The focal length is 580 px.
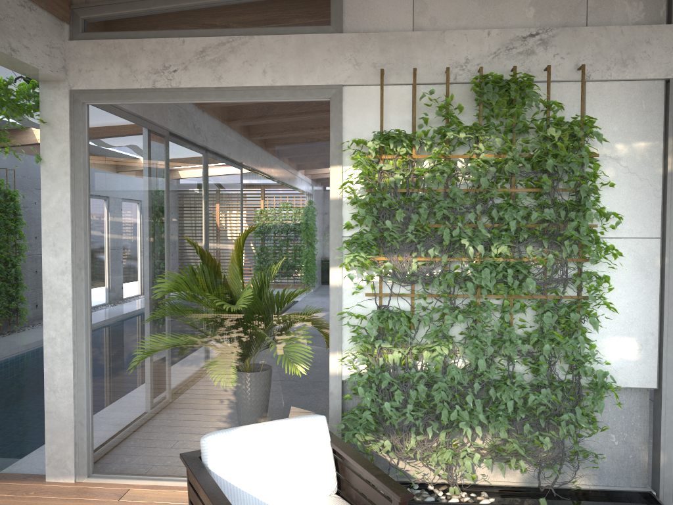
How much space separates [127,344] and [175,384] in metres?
0.42

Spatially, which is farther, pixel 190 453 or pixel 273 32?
pixel 273 32

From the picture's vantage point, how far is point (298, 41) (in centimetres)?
372

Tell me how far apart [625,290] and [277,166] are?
234cm

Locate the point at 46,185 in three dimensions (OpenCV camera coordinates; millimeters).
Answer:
(-1947, -452, 3910)

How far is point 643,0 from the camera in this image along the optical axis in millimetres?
3558

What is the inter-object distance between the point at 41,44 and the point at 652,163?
384 centimetres

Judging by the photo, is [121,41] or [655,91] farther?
[121,41]

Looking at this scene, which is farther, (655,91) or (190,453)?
(655,91)

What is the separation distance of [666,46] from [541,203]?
122cm

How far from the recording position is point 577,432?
3.57 metres

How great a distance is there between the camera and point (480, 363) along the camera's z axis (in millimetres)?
3510

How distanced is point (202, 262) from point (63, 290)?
38.1 inches

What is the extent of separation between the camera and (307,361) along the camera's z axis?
152 inches

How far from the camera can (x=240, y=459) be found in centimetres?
275

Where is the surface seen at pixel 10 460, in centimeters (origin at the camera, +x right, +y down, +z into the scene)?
(-256, 163, 458)

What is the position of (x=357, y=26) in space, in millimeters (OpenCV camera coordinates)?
(132, -1441, 3720)

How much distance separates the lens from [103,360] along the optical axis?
13.1 ft

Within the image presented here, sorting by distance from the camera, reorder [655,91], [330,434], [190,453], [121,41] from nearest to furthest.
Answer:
[190,453] → [330,434] → [655,91] → [121,41]

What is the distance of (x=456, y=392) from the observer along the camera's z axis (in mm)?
3609

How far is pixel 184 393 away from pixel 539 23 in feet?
10.9

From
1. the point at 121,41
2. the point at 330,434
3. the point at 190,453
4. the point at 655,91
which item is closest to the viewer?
the point at 190,453

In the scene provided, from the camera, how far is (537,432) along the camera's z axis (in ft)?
11.4
